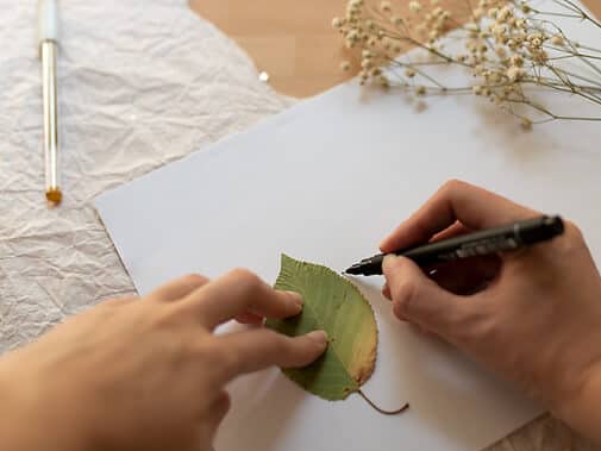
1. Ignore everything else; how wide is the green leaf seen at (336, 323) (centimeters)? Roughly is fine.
~6 cm
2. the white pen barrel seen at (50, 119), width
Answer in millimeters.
~8 mm
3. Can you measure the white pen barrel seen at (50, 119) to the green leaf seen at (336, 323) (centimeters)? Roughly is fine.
~21 cm
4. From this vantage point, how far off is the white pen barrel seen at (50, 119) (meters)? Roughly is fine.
~0.63 m
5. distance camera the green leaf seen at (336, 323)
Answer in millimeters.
~570 mm
